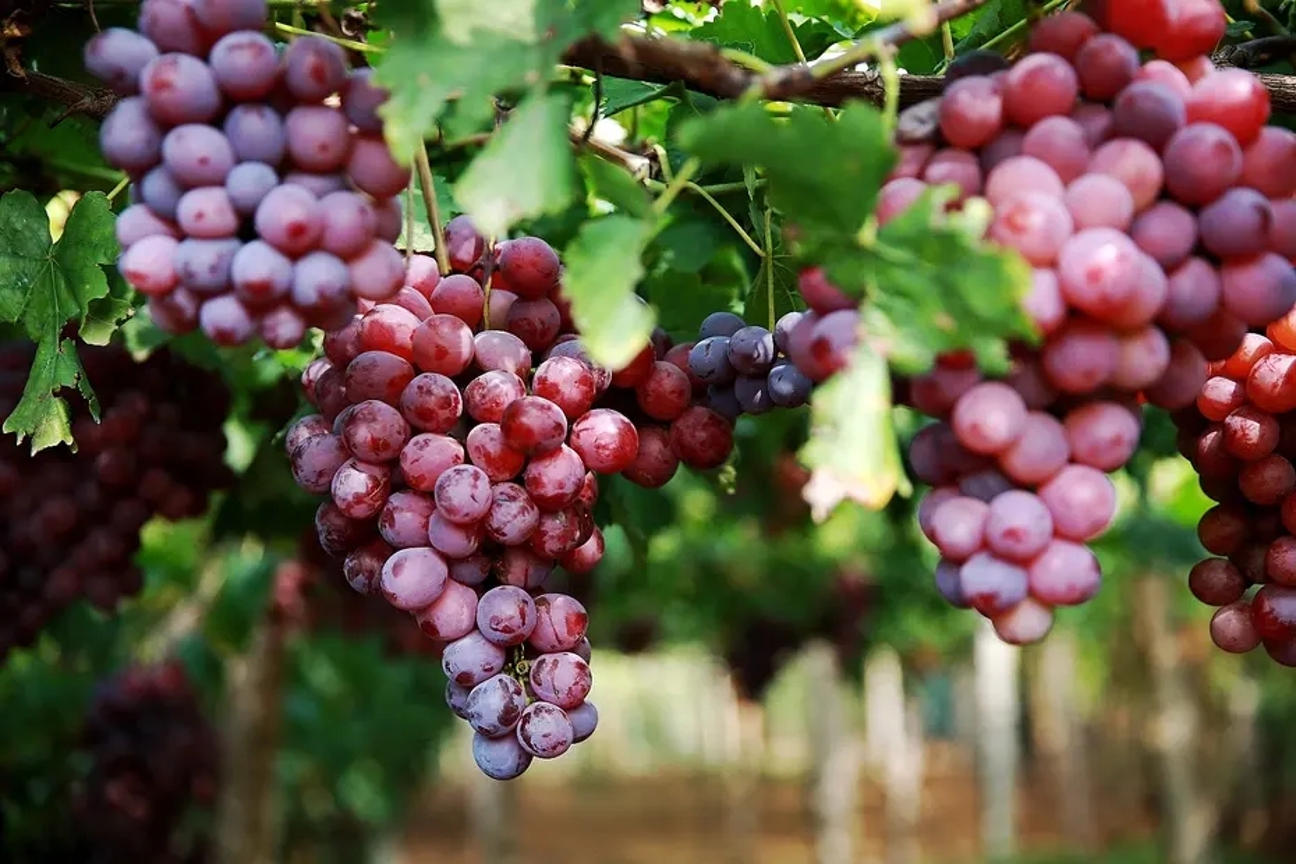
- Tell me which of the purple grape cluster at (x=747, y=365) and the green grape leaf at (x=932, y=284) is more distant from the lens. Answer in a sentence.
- In this photo, of the purple grape cluster at (x=747, y=365) and the green grape leaf at (x=932, y=284), the more distant one is the purple grape cluster.
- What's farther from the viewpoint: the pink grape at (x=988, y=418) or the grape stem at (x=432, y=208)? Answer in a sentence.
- Of the pink grape at (x=988, y=418) and the grape stem at (x=432, y=208), the more remote from the camera is the grape stem.
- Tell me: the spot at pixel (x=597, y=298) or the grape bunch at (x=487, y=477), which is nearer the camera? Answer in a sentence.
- In the comparison between the spot at pixel (x=597, y=298) and the grape bunch at (x=487, y=477), the closer to the camera is the spot at pixel (x=597, y=298).
